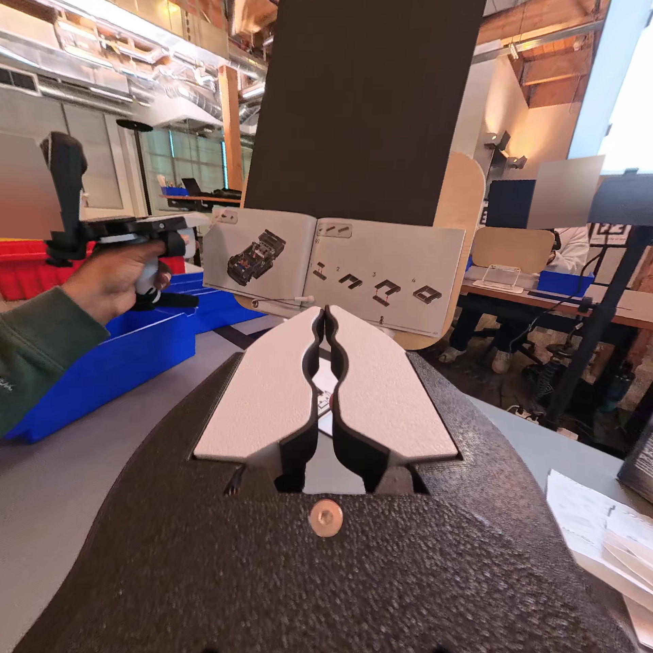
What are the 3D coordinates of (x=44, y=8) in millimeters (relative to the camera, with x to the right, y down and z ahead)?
(-3763, -4239, 3654)

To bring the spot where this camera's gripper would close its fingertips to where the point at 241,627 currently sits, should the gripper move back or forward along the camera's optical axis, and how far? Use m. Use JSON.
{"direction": "back", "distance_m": 0.106}

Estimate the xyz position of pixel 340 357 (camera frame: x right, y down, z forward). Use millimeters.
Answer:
(5, 11, 97)

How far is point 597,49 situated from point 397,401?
517mm

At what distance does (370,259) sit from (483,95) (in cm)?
476.0

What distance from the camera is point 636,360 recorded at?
1.845 m

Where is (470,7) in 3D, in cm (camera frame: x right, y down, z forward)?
(16.0, -35.4, 30.4)

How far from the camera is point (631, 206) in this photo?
43.2cm

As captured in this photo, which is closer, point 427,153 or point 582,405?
point 427,153

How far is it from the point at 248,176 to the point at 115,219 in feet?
0.665

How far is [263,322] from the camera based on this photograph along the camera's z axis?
0.756 m

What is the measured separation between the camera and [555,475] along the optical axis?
344 mm

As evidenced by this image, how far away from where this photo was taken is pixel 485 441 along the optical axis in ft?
0.219

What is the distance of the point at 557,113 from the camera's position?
4863 millimetres

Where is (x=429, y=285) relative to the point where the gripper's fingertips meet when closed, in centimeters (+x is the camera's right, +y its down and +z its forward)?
(12.1, -3.9, 17.7)

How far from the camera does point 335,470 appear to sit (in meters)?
0.335

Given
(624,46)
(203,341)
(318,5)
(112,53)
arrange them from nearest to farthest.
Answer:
(624,46) < (318,5) < (203,341) < (112,53)

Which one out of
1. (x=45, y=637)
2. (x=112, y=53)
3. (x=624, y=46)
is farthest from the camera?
(x=112, y=53)

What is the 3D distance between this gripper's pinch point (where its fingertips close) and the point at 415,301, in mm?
213

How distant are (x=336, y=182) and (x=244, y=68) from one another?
4.590 meters

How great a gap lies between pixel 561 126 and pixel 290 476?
721.2 centimetres

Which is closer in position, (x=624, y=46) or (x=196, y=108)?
(x=624, y=46)

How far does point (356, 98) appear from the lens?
354 mm

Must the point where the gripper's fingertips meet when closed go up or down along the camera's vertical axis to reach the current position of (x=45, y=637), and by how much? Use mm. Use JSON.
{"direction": "down", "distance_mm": 54}

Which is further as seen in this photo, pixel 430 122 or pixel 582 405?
pixel 582 405

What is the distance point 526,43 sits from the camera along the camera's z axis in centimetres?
317.9

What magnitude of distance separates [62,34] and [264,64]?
2.732m
